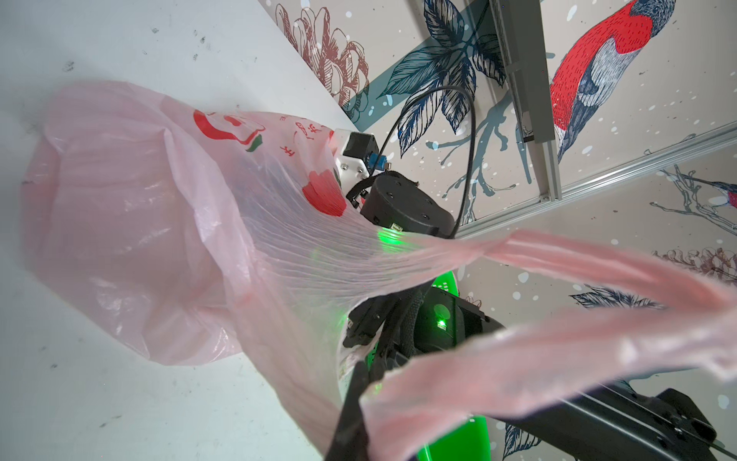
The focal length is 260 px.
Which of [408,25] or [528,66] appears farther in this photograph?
[408,25]

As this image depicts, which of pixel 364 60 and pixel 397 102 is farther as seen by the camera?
pixel 397 102

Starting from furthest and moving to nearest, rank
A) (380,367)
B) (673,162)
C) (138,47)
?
(673,162) > (138,47) > (380,367)

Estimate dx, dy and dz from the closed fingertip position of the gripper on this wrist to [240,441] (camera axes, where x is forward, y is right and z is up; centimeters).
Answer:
(12.3, -10.5, -11.9)

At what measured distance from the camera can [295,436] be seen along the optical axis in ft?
0.850

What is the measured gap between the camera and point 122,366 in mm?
173

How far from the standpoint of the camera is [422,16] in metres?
0.524

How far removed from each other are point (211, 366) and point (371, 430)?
0.211m

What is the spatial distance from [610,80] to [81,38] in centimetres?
93.7

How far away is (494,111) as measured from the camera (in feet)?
2.241

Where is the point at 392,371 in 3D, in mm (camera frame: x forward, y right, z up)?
(86, 8, -46)

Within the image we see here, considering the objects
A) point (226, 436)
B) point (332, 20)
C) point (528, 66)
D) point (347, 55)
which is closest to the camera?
point (226, 436)

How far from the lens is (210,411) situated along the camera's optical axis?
20.6 cm

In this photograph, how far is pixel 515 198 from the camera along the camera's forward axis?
36.16 inches

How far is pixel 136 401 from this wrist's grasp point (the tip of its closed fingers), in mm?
183

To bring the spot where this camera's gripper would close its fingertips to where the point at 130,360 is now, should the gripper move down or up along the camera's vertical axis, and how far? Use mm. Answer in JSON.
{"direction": "down", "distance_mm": 36}

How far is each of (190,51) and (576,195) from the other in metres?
1.048

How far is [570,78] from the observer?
0.618 meters

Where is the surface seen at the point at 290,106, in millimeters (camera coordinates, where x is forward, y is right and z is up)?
(450, -133, 193)

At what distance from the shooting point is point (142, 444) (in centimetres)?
17.0

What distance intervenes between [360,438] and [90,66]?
32.2cm

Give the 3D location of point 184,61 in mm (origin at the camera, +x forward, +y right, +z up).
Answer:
(296, -209, 174)

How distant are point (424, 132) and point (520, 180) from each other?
38.8cm

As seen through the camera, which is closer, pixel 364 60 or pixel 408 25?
pixel 408 25

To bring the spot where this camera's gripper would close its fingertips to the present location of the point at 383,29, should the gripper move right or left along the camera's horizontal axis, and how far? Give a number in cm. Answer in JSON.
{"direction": "right", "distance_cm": 3.5}

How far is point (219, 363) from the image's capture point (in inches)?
8.77

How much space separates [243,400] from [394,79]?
0.629 meters
